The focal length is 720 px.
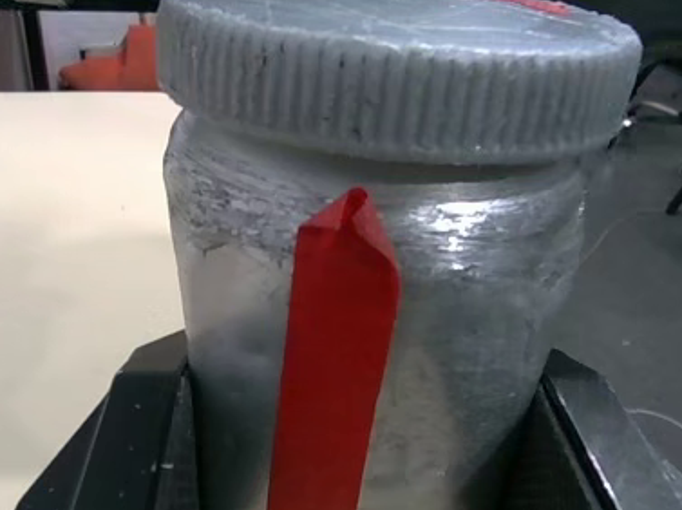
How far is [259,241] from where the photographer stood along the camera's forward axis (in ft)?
0.21

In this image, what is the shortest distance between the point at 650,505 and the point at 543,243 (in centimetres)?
2.5

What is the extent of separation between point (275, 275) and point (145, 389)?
2.1cm

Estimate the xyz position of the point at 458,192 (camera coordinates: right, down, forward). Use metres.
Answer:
(0.010, -0.005, 0.063)

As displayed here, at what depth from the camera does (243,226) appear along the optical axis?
0.214 feet

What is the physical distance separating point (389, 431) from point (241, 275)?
0.81 inches

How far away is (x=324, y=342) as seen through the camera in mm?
64

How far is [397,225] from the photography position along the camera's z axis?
62mm

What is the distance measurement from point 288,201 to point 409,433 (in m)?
0.03

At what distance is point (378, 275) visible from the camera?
0.203 feet

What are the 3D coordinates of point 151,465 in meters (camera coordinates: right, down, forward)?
(-0.017, 0.019, 0.063)

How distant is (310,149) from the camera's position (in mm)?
62

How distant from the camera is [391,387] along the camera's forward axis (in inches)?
2.58

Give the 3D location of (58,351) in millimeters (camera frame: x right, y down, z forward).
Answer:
(-138, 47, 335)

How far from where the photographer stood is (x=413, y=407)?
0.07 meters

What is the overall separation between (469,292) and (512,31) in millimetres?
24

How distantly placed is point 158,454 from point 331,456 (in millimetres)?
17

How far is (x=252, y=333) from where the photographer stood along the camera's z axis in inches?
2.66
